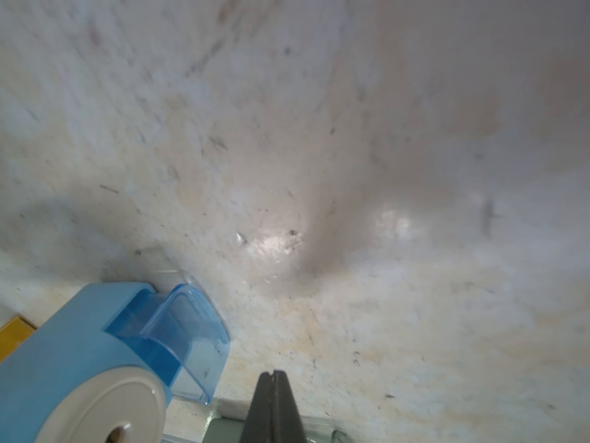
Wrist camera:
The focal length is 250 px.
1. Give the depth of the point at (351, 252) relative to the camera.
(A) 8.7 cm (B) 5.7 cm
(A)
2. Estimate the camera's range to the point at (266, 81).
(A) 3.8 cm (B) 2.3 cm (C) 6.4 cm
(C)
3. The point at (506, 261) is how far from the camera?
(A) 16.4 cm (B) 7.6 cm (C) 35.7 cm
(B)
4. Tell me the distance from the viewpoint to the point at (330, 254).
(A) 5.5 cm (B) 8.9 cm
(B)
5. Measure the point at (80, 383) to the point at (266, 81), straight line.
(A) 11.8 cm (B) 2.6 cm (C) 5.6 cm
(A)
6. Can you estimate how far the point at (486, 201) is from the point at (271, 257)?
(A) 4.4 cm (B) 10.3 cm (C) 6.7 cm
(C)
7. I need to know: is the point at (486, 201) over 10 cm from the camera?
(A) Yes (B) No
(B)
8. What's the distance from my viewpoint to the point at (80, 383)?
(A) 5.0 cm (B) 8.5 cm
(B)
